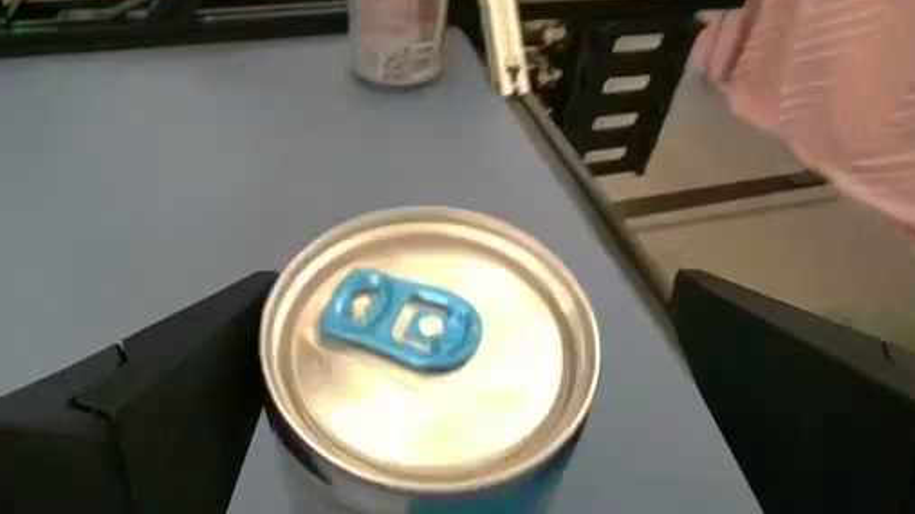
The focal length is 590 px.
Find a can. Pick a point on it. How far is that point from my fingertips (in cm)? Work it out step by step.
Where the fingertips would meet: pixel (478, 297), depth ~ 11.0 cm
Can: pixel (428, 348), depth ~ 8.9 cm
Ahead = object depth - fingertip depth = 8.9 - 11.0 = -2.1 cm
Right of the fingertips ~ -0.9 cm
Down from the fingertips ~ 0.4 cm
Total distance = sqrt(ahead**2 + right**2 + down**2) = sqrt((-2.1)**2 + (-0.9)**2 + 0.4**2) = 2.3 cm
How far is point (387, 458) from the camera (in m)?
0.076
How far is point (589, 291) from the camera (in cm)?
27.1
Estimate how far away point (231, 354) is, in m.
0.084
